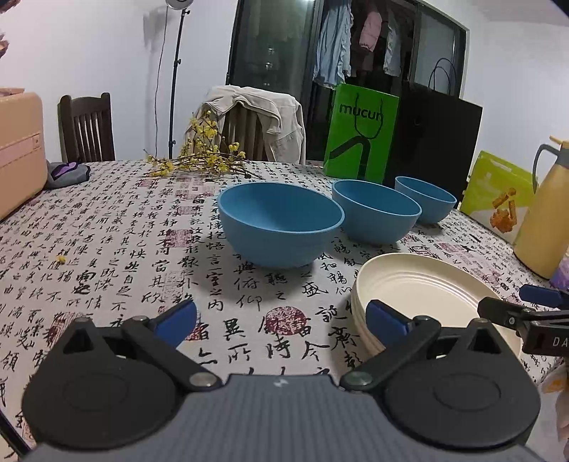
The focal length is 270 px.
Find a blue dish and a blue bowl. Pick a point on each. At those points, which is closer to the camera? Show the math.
Blue dish: at (437, 203), depth ≈ 46.3 cm
Blue bowl: at (261, 214), depth ≈ 38.2 cm
Compare the depths: 38.2 < 46.3
Closer to the camera: blue bowl
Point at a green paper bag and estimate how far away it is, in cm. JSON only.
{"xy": [364, 114], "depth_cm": 65.8}
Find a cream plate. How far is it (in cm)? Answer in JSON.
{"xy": [415, 284], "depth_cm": 30.2}
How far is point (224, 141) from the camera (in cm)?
130.3
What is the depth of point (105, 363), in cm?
5.6
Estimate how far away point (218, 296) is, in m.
0.265
